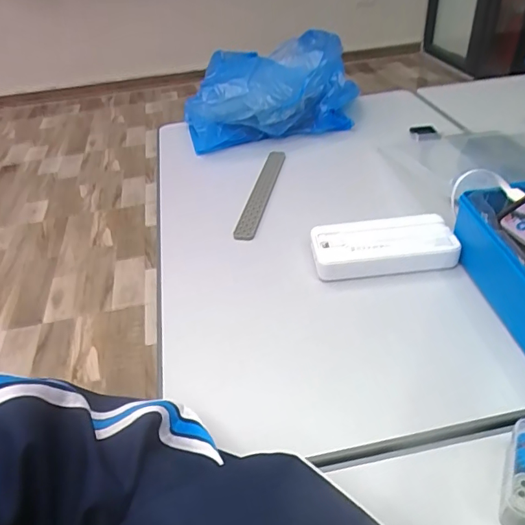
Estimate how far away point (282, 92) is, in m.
0.703
